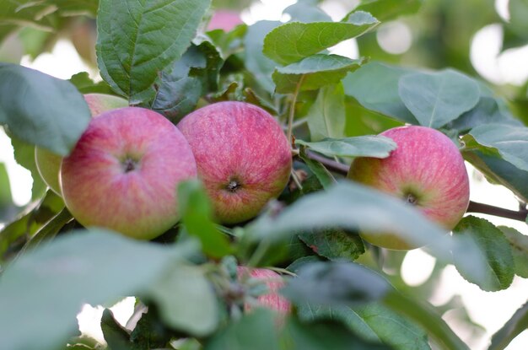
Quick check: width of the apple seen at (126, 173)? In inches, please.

approximately 2.8 in

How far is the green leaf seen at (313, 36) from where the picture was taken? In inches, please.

approximately 24.0 in

